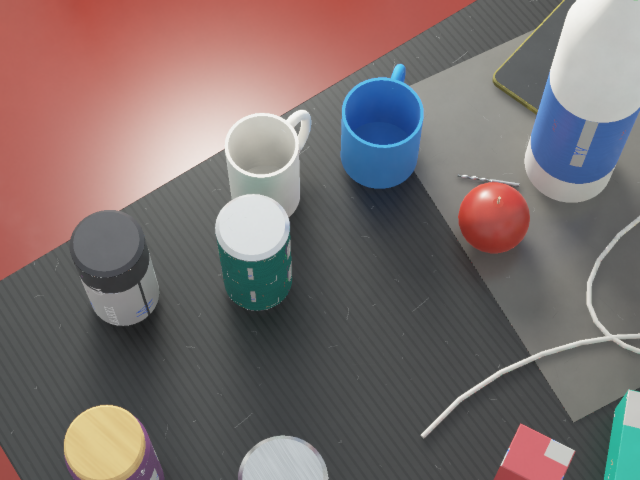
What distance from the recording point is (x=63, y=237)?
6.946ft

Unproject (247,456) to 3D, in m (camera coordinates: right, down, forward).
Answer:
(-0.060, 0.178, 1.035)

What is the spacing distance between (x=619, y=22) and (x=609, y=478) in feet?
1.298

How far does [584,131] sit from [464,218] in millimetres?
142

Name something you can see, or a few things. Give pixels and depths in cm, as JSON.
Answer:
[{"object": "can", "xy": [255, 251], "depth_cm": 110.0}, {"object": "mug", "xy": [267, 154], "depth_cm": 125.1}]

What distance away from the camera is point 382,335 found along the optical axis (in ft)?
3.926

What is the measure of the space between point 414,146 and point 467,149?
8.8 cm

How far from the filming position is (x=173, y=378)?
1178 mm

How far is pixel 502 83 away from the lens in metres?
1.307

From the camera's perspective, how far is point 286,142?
121.2 cm

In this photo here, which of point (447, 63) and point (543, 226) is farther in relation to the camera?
point (447, 63)

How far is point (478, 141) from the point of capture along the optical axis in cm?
128.6

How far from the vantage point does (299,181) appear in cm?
123.0

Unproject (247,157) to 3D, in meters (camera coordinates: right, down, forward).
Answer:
(-0.072, -0.082, 1.246)

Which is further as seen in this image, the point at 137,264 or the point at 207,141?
the point at 207,141

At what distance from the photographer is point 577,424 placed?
3.802ft

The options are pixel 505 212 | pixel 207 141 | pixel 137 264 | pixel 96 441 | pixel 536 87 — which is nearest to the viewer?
pixel 96 441

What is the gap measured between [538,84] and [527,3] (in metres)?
0.110
